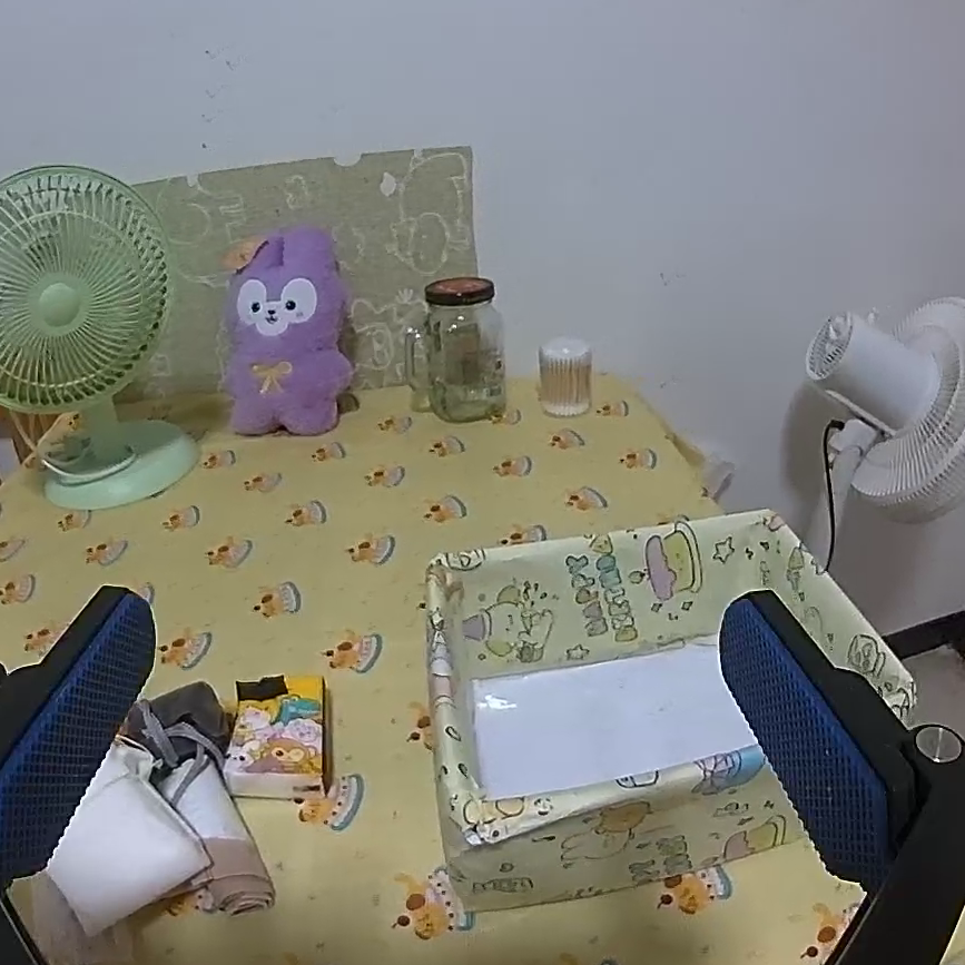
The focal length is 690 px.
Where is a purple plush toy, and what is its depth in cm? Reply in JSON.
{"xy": [288, 374], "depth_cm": 69.8}
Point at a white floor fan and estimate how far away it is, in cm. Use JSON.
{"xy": [932, 390], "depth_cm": 65.1}
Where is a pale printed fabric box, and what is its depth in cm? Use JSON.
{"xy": [598, 761], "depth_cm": 30.8}
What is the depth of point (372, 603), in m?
0.460
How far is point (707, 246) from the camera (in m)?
0.785
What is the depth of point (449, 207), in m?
0.758
